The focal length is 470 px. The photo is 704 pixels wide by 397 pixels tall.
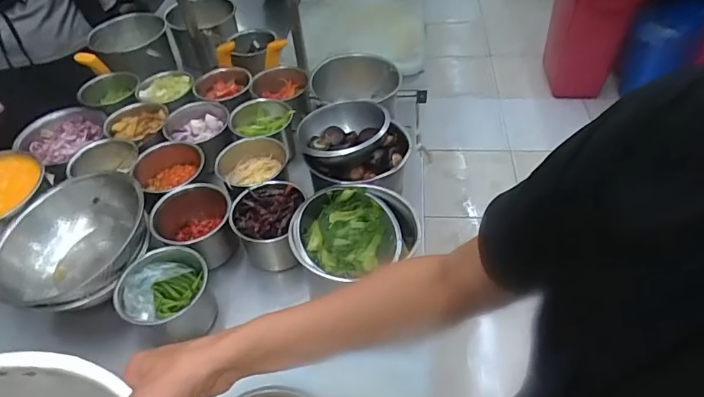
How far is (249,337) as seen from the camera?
0.413 m

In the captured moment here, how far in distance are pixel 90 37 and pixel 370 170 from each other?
71.4cm

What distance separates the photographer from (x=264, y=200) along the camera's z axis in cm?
75.0

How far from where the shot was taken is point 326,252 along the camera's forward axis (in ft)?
2.222

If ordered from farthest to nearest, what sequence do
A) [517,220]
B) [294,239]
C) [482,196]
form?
[482,196] > [294,239] > [517,220]

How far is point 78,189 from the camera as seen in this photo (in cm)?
75.0

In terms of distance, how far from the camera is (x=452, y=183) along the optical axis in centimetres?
198.9

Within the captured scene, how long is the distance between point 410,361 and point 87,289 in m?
0.446

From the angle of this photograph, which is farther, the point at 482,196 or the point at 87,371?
the point at 482,196

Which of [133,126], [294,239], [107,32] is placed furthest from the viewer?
[107,32]

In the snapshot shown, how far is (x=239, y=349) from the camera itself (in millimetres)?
408

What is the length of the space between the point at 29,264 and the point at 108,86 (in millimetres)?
505

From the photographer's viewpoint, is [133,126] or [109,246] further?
[133,126]

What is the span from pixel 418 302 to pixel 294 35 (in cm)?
76.6

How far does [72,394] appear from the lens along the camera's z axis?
42.7 centimetres

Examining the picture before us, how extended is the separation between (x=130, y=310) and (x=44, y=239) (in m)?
0.213

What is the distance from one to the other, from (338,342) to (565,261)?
206 mm

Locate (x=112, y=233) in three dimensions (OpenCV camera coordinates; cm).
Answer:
(-38.5, 5.6, 76.2)

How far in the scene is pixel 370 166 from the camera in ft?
2.533

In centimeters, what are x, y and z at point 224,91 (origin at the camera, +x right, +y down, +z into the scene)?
(-26.3, -22.1, 97.5)

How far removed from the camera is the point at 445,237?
1.766 m

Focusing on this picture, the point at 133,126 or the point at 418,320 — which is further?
the point at 133,126

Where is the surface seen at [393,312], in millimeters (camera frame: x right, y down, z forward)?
(37, 101, 420)
